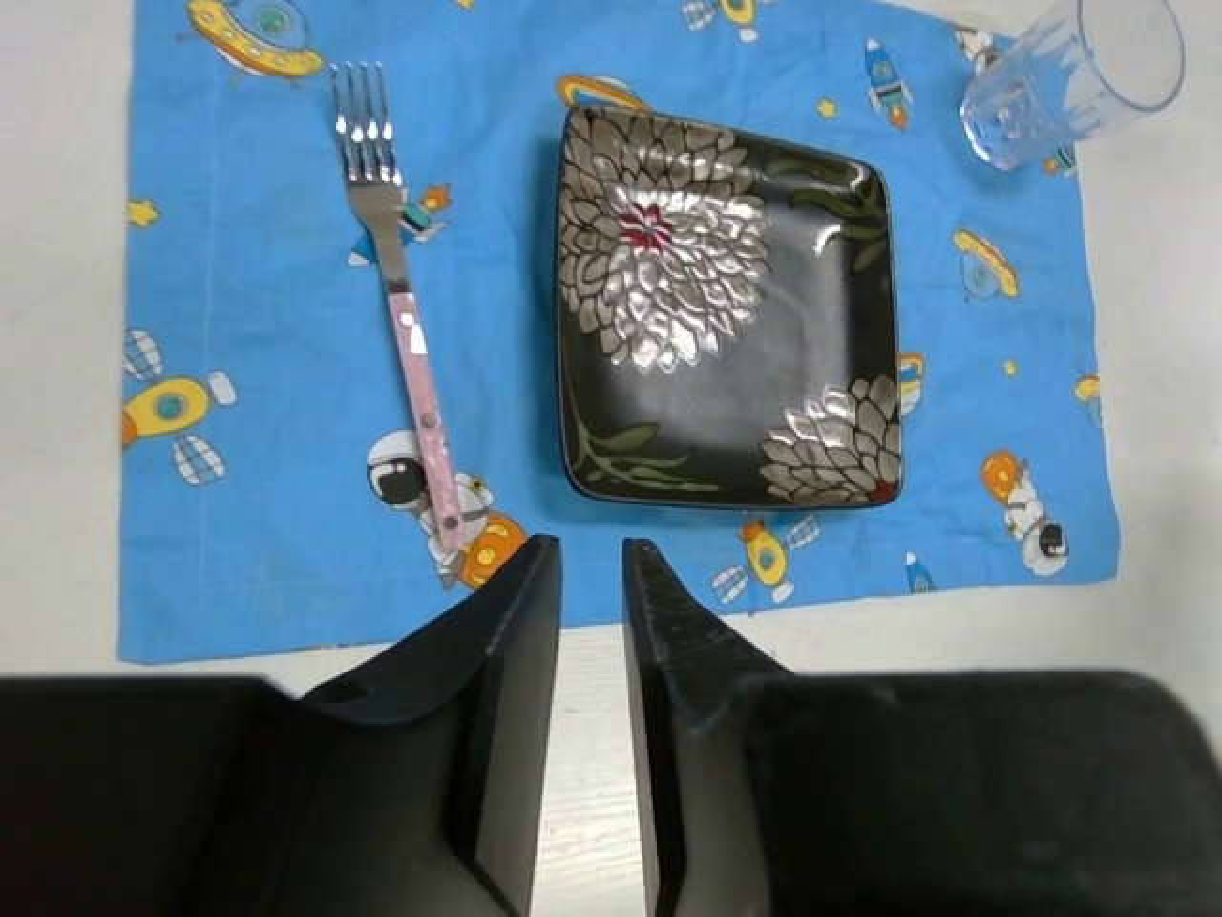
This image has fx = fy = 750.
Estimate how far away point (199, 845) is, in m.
0.035
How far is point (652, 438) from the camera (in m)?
0.360
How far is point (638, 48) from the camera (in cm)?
39.4
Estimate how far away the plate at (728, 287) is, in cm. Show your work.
Physical size ~ 19.3 cm
Edge pixels: (730, 130), (730, 507)
Size in pixels = 507 - 130 = 377 px
Depth = focal length * physical size / size in pixels = 750 * 19.3 / 377 = 38.4 cm
